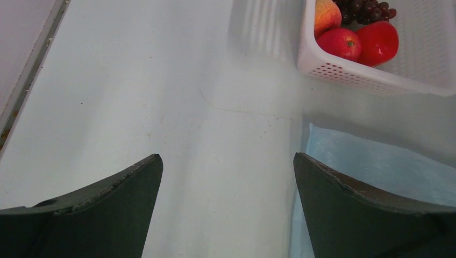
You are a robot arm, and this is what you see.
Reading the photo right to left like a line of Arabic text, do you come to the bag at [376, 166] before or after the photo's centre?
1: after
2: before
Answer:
2
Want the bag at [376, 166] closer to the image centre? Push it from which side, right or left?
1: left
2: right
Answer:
2
